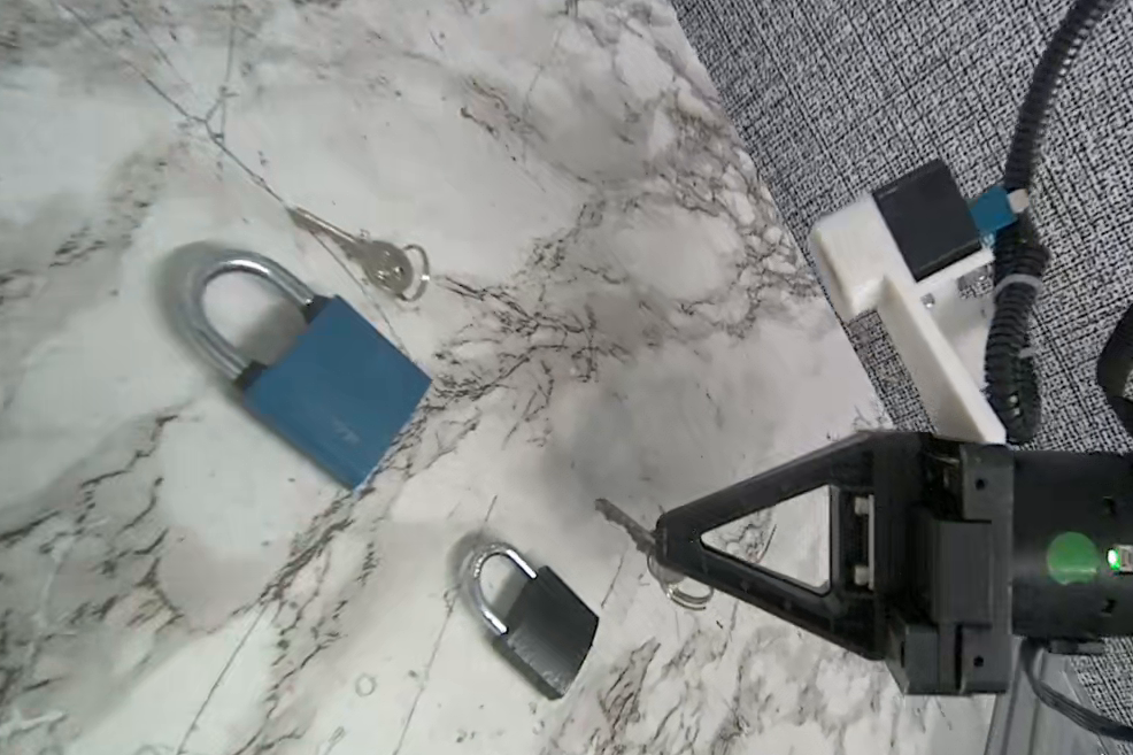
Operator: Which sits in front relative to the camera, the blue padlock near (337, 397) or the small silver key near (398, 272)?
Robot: The blue padlock
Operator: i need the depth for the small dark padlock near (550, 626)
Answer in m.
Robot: 0.261 metres
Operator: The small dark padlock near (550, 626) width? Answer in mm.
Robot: 29 millimetres
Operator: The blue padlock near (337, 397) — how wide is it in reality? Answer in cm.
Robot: 4.0 centimetres
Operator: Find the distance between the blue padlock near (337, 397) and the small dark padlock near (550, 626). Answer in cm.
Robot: 9.8 centimetres
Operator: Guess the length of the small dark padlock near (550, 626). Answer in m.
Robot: 0.050 metres
